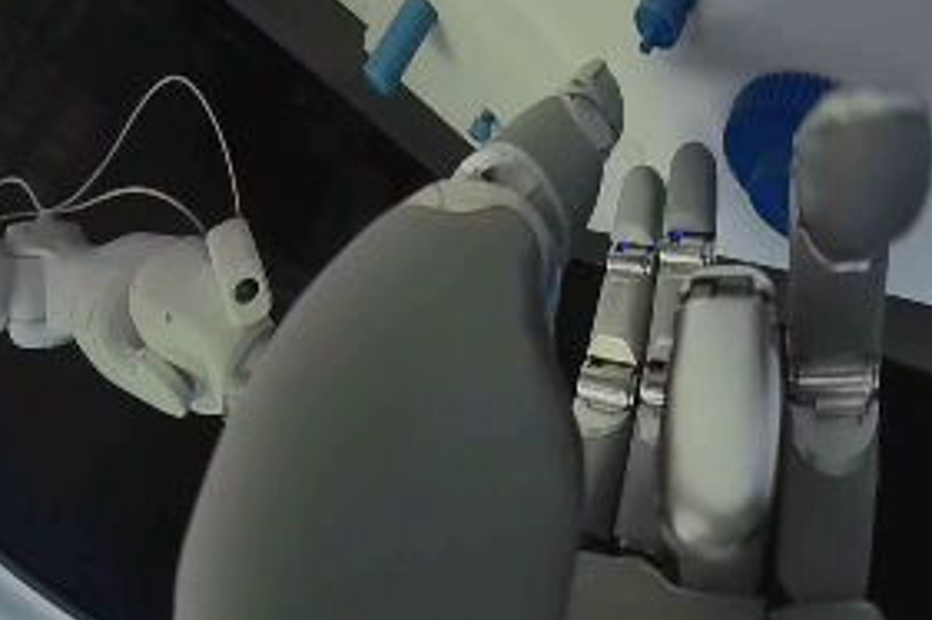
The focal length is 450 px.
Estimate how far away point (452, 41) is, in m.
0.21
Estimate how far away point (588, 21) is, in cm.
15.6
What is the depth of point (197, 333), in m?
0.28
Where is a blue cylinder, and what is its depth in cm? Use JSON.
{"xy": [399, 44], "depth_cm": 18.0}
